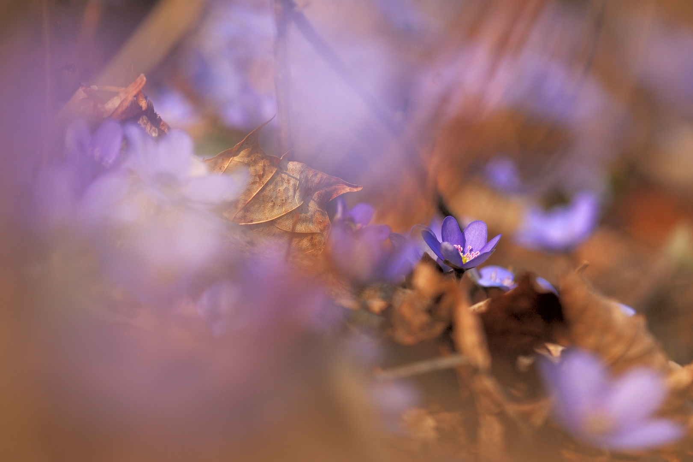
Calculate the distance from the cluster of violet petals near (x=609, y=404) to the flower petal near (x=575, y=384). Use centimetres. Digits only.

0.7

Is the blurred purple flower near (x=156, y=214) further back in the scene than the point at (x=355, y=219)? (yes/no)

No

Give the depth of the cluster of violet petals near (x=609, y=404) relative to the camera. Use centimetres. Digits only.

9.1

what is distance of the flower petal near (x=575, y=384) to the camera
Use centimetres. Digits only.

9.1

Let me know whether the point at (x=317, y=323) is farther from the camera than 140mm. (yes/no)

No

